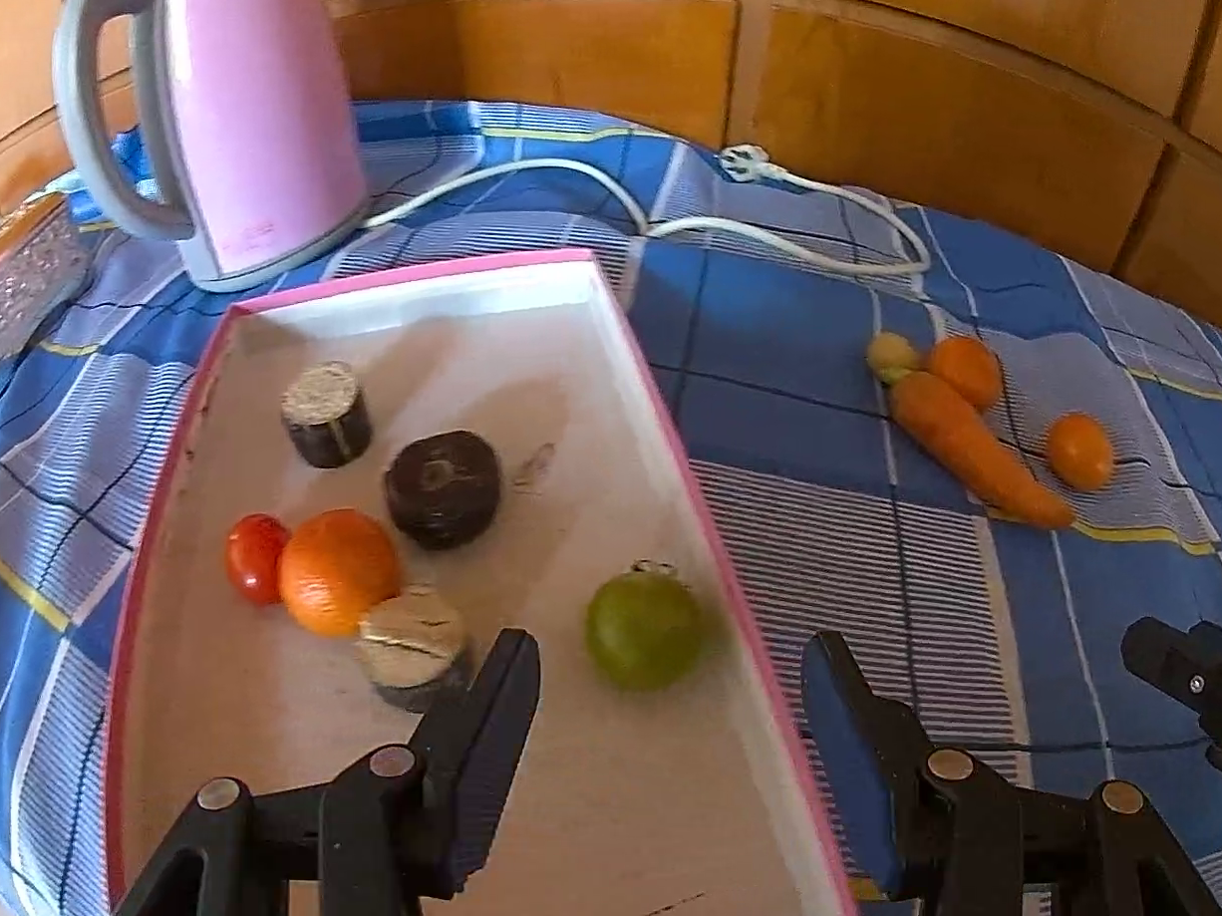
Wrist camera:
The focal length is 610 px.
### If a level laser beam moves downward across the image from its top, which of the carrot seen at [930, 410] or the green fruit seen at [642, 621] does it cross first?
The carrot.

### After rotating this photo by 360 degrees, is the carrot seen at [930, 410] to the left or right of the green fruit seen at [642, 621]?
Right.

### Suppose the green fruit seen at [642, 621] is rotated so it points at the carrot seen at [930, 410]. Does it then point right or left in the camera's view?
Right.

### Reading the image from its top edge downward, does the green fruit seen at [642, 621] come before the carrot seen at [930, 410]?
No.

